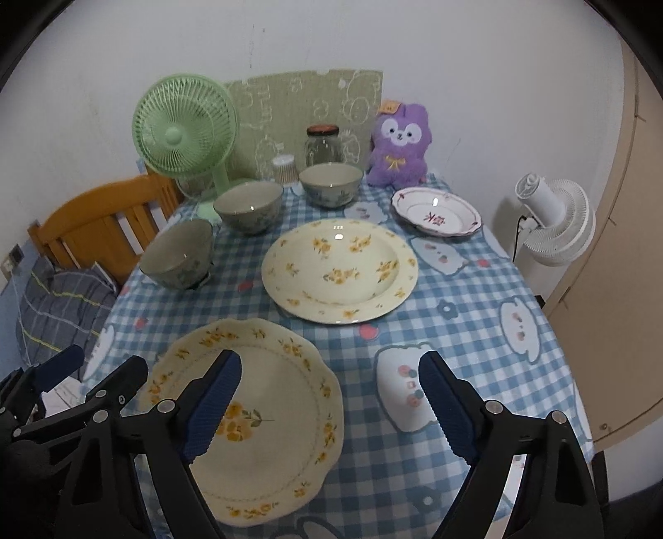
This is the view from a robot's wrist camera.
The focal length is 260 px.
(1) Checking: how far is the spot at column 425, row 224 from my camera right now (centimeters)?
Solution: Around 43.3 cm
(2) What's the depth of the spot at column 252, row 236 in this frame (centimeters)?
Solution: Around 44.1 cm
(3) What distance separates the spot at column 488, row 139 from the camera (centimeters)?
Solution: Around 53.2 cm
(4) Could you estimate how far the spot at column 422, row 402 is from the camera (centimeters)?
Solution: Around 22.7 cm
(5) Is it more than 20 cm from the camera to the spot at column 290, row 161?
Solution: Yes
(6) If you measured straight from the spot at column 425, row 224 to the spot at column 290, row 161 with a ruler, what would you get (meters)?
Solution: Around 0.326 m
